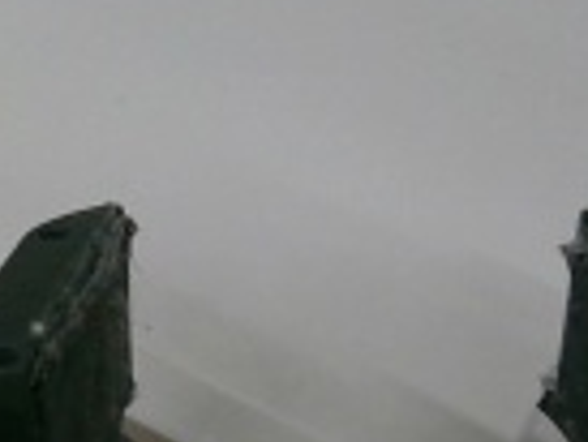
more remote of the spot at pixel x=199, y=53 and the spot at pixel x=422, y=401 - The spot at pixel x=199, y=53.
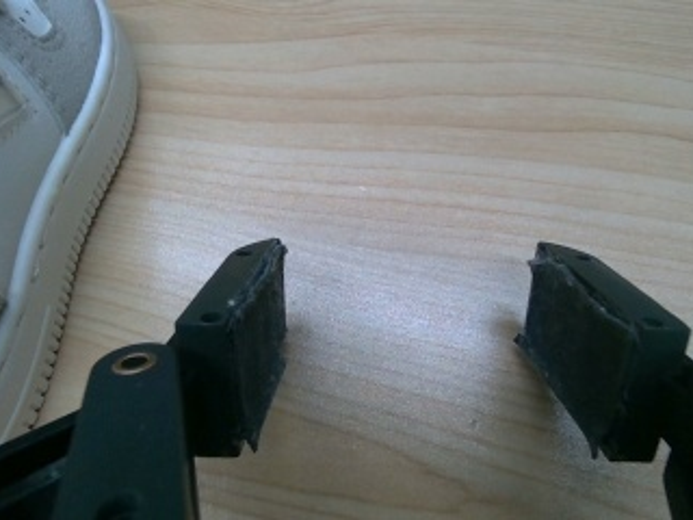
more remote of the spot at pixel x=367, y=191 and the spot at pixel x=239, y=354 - The spot at pixel x=367, y=191.
